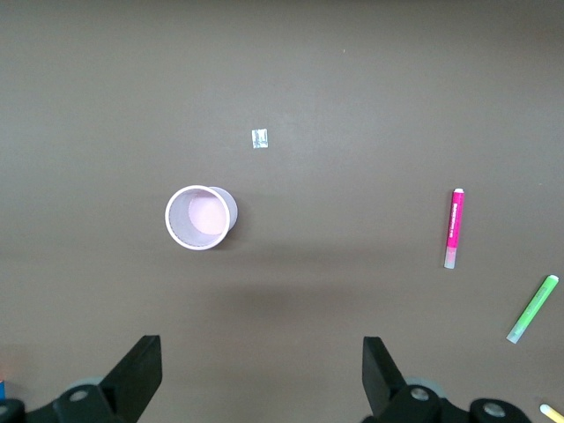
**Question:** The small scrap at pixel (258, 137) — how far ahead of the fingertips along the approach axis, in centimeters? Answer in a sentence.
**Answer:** In the gripper's forward direction, the gap from the tips to the small scrap at pixel (258, 137) measures 39.4 cm.

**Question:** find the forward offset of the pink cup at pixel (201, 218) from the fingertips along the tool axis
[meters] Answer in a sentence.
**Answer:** The remaining forward travel before the fingers are even with the pink cup at pixel (201, 218) is 0.385 m.

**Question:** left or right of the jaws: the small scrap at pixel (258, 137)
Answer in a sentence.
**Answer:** Compared with the jaws, the small scrap at pixel (258, 137) is off to the left.

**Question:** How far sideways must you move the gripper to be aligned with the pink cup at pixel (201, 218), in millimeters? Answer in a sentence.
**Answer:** I need to move sideways to line up with the pink cup at pixel (201, 218), and the move is 124 mm to the left.

